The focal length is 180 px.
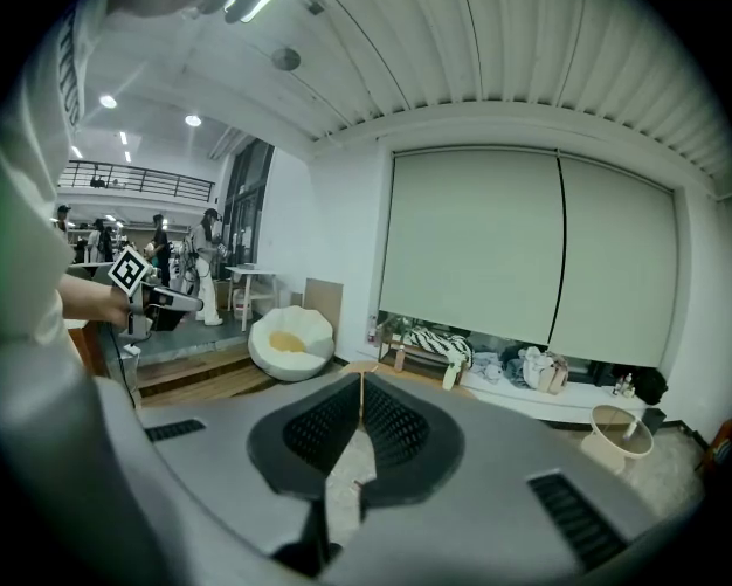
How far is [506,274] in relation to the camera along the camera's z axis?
1.340 meters

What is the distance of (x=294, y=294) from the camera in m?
2.393

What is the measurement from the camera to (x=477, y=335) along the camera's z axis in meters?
1.848

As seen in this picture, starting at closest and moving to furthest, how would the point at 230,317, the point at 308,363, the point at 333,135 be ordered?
the point at 308,363 < the point at 333,135 < the point at 230,317

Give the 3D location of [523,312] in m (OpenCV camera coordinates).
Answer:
(1.411, 0.188, 1.289)

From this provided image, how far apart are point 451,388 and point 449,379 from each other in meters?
0.093

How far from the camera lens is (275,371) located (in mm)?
1474

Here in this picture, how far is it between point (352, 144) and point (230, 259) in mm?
4448

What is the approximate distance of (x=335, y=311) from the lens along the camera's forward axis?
6.753 feet

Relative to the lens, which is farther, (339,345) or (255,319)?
(255,319)

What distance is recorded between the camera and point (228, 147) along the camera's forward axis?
386.5 cm

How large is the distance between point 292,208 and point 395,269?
5.866 ft

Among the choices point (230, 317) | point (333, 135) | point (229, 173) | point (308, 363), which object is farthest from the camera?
point (229, 173)

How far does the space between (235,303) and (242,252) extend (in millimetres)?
2297

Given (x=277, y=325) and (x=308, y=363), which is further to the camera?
(x=277, y=325)

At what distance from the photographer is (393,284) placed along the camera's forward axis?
1898mm

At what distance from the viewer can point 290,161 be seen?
2377 mm

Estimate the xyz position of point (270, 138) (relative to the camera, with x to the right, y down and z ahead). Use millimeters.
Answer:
(-1149, -1861, 1557)

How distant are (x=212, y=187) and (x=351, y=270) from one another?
707.4 centimetres

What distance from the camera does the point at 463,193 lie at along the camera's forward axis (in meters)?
1.444

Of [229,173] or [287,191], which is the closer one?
[287,191]

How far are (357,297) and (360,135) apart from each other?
1.853 metres

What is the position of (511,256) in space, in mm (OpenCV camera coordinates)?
(1295, -313, 1304)
